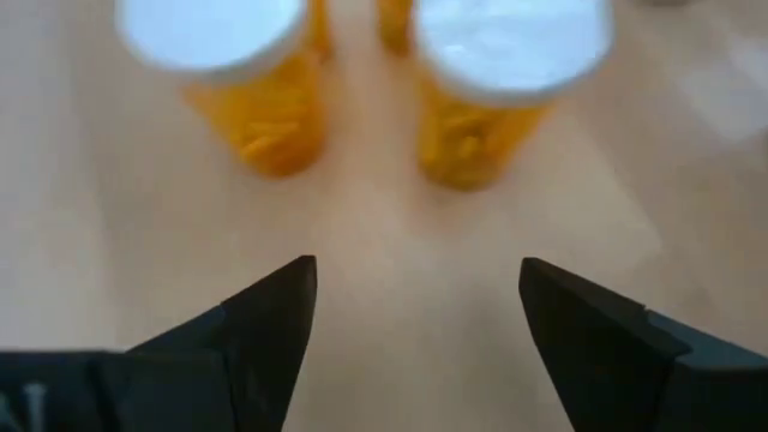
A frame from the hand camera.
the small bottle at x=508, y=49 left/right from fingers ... right 2 cm
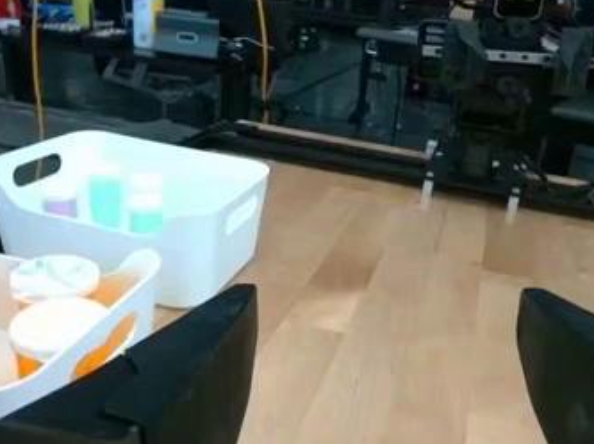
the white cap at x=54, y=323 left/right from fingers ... left 15 cm
